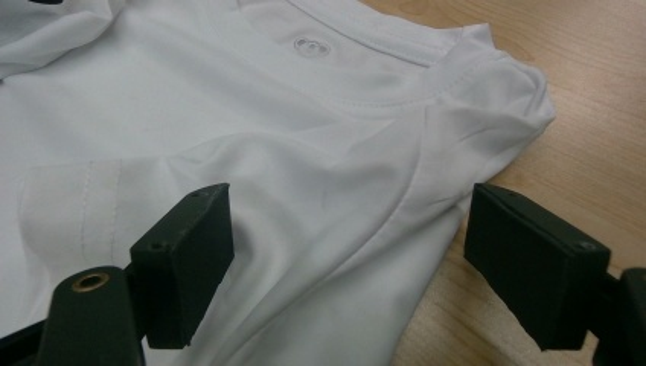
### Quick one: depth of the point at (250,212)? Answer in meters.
Around 0.107 meters.

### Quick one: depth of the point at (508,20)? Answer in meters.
Around 0.152 meters.

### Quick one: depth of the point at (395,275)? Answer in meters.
Around 0.097 meters.

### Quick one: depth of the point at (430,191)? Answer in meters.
Around 0.098 meters.

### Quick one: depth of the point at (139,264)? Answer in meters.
Around 0.062 meters.

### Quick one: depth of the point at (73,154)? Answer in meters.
Around 0.127 meters.

